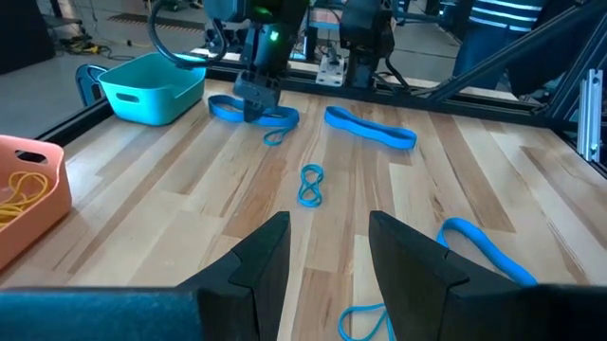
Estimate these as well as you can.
Would the orange basket at <26, 227> have to move leftward in the picture to reach its centre?
a. yes
b. no
b. no
Of the two upright gridlines in a rule-of-thirds overlay, which one, right or left, is more distant from the orange basket at <26, 227>?
a. right
b. left
a. right
